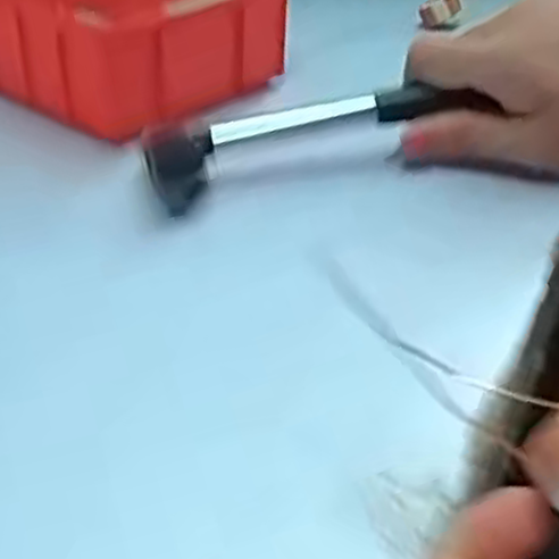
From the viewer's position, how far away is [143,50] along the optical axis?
0.400 m

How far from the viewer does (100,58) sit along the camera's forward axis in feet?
1.287

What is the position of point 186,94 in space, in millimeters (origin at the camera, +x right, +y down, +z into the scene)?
(-47, -94, 439)

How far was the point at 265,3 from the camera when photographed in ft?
1.446

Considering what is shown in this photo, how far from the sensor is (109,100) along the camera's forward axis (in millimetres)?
415

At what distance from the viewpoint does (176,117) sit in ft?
1.465

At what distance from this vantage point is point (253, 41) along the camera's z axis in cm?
44.8

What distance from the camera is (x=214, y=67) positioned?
0.438 meters

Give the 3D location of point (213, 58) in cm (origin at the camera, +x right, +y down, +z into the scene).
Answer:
(-3.3, -11.0, 43.3)

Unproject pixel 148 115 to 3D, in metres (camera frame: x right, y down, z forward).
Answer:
(-0.066, -0.082, 0.431)

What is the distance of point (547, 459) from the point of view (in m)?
0.196

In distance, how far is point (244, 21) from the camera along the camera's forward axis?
0.434 meters
